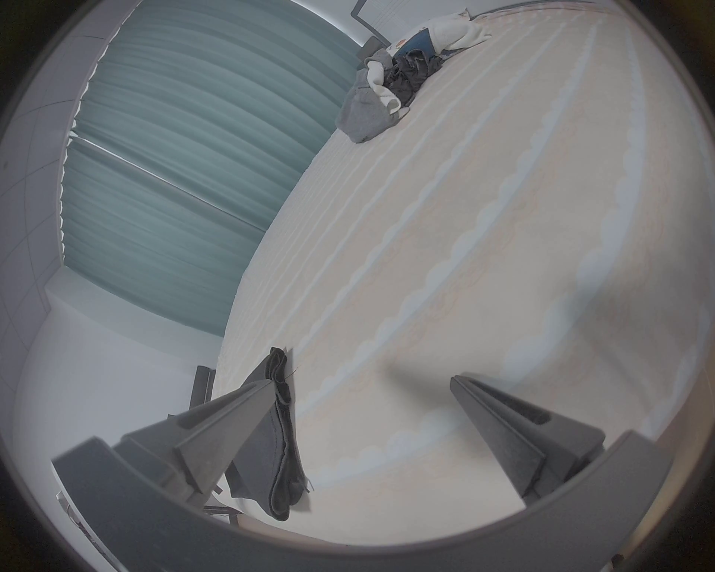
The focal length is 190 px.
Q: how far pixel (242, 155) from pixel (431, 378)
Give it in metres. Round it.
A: 1.73 metres.
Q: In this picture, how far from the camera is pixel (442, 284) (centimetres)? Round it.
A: 12 centimetres.
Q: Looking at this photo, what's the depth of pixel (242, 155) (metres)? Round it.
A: 1.15 metres.
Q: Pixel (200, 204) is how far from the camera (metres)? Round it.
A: 1.25 metres.
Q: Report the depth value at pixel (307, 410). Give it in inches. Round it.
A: 7 inches.
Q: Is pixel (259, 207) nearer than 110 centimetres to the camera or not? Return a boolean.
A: False
